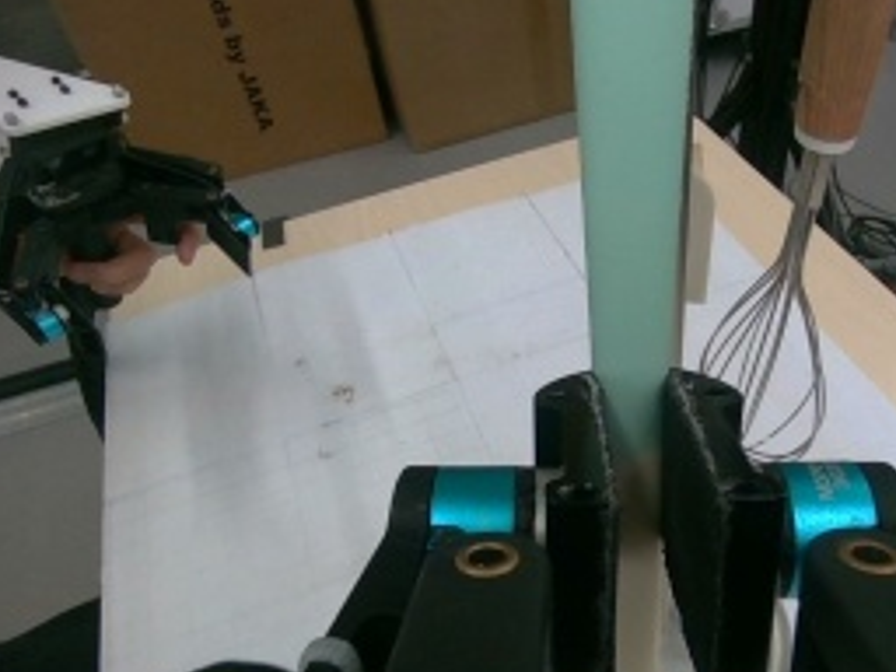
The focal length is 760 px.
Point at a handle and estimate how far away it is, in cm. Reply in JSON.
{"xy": [859, 47], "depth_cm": 19.1}
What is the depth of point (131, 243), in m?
0.490
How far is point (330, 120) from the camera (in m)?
1.977
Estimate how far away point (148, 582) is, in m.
0.455
